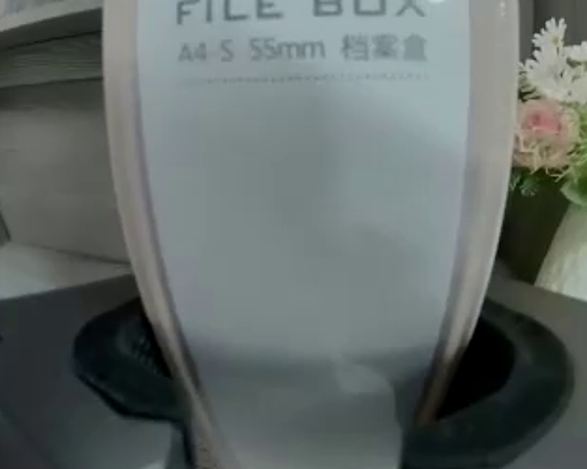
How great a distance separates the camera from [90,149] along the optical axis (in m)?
0.33

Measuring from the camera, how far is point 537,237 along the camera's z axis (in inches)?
11.90

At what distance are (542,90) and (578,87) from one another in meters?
0.03

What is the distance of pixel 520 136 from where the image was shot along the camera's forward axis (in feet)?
0.46

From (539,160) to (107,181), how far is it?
0.47 metres

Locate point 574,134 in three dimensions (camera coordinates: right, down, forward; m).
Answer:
(0.168, -0.044, 0.116)

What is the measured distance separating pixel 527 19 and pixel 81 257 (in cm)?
74.4

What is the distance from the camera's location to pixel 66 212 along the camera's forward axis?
1.300ft

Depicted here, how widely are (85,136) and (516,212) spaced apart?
59.7cm

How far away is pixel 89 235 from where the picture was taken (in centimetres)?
41.6

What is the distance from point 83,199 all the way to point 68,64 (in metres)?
0.20

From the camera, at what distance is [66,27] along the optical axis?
0.578 ft

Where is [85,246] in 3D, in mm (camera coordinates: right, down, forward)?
(-337, 42, 431)

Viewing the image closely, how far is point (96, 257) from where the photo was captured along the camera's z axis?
438mm

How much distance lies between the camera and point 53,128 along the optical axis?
316 mm

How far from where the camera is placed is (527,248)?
32.6 cm

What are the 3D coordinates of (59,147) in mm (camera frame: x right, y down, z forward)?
(-335, -95, 332)
